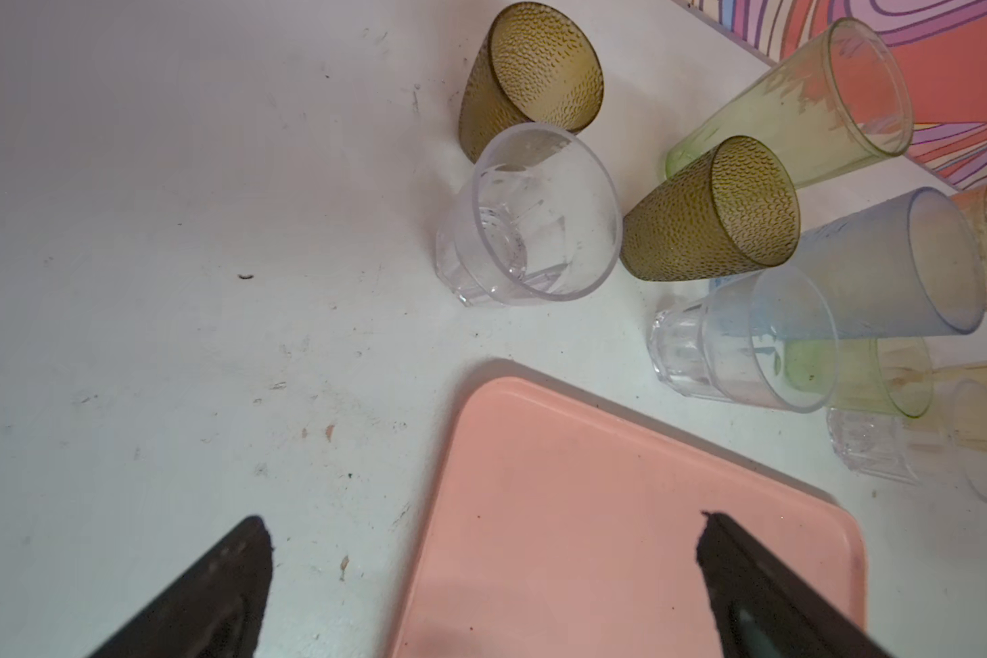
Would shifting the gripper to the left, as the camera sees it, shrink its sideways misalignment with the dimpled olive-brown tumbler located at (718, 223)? no
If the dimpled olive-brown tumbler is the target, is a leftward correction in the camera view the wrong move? yes
